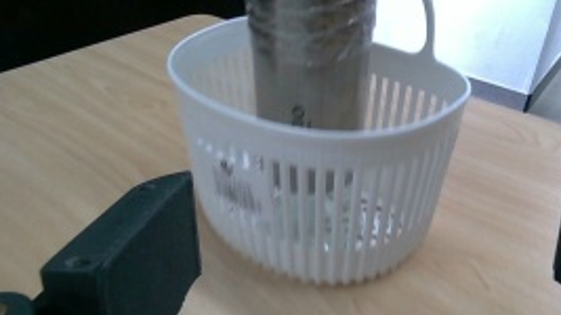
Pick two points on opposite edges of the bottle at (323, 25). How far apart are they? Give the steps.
Physical span ~ 5.4 cm
Opposite edges: (248, 25), (372, 25)
Apparent span = 372 - 248 = 124 px
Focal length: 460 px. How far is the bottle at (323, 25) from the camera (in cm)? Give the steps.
Distance from the camera = focal length * physical span / apparent span = 460 * 5.4 / 124 = 20.0 cm
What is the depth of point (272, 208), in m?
0.216
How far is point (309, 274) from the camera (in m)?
0.239
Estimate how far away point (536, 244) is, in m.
0.282
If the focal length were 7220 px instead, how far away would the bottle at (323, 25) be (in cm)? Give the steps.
Distance from the camera = focal length * physical span / apparent span = 7220 * 5.4 / 124 = 314.4 cm
